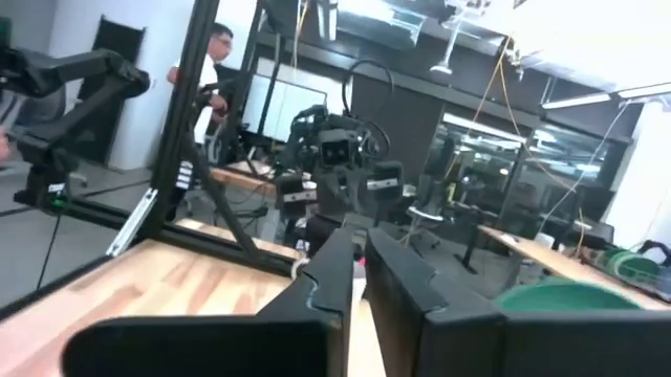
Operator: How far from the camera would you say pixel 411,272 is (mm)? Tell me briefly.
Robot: Pixel 411,272 is at a depth of 75 millimeters.
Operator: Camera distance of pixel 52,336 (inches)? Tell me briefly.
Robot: The camera is separated from pixel 52,336 by 15.4 inches.
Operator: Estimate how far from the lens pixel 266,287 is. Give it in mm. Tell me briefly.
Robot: The camera is separated from pixel 266,287 by 673 millimeters.
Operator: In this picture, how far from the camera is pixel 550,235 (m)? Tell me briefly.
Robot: The distance from the camera to pixel 550,235 is 3.850 meters.
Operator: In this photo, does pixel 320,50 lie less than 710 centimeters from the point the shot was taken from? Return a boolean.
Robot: True
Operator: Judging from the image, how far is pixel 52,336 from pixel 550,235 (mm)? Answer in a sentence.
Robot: The actual distance between pixel 52,336 and pixel 550,235 is close to 4458 millimeters.
